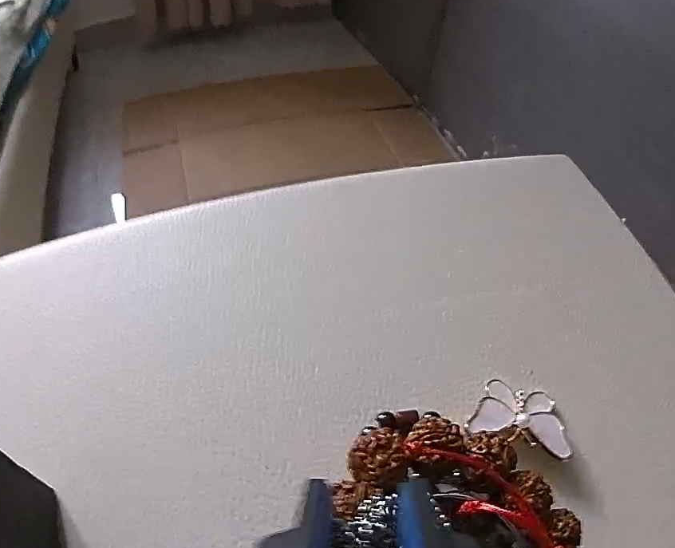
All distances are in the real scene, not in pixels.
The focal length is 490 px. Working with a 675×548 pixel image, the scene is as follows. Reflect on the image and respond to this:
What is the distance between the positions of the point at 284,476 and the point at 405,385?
0.054 metres

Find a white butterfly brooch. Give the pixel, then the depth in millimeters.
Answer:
(522, 419), 155 millimeters

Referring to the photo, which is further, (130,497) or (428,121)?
(428,121)

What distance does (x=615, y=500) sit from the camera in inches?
5.65

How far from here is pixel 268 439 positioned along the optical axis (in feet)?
0.510

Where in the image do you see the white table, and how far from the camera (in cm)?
(215,323), 18.4 cm

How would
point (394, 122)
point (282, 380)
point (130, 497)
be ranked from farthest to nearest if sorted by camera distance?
point (394, 122) → point (282, 380) → point (130, 497)

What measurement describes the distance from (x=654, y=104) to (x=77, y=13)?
1517 millimetres

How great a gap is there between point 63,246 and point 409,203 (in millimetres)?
165

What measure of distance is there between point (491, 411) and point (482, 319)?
0.143 feet

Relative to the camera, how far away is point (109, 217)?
85.0 centimetres

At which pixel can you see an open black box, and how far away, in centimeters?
(7, 530), 9.6 centimeters

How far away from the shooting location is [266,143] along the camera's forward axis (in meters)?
1.000

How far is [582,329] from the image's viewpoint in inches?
7.52

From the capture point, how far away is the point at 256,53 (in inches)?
50.74

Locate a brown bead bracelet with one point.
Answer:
(526, 490)

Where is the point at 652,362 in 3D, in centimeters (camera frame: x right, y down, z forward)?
(13.8, 3.3, 18.2)

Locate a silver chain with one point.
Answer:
(362,542)

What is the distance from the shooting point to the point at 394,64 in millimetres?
1192

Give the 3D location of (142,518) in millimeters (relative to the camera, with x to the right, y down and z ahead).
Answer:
(-64, 75, 135)

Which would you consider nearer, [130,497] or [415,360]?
[130,497]

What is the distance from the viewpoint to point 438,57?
992 millimetres
